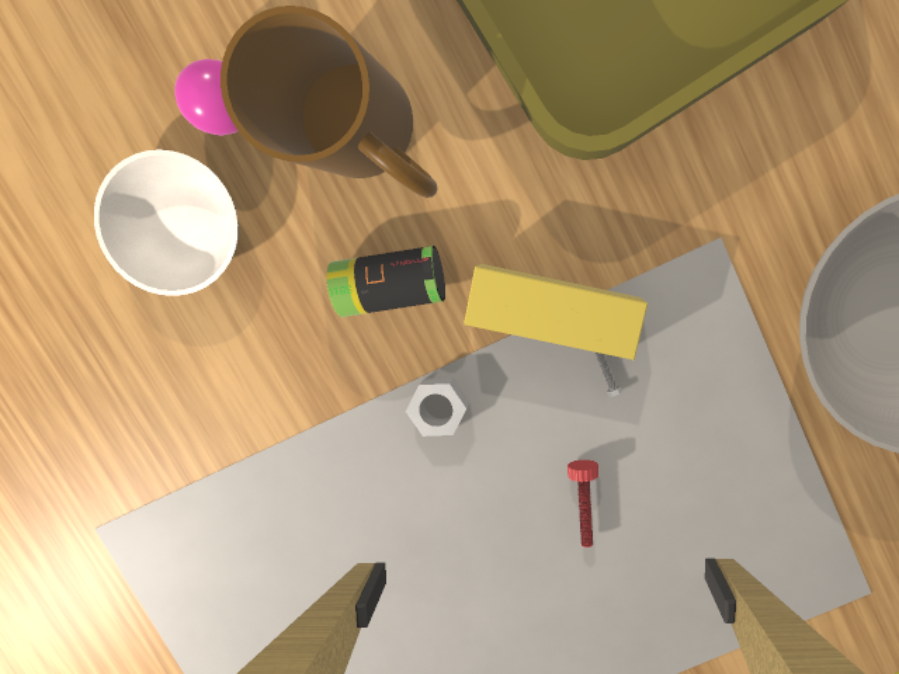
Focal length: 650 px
Which is the shorter reach from the fingertips, the ball or the battery?
Answer:
The battery.
Please find the distance between the block and the gripper's fingertips. (Unit: centimetres)
Answer:
24.4 cm.
how far forward must the claw go to be level with the bolt at <585, 501>
(Unit: centimetres)
Answer:
26.2 cm.
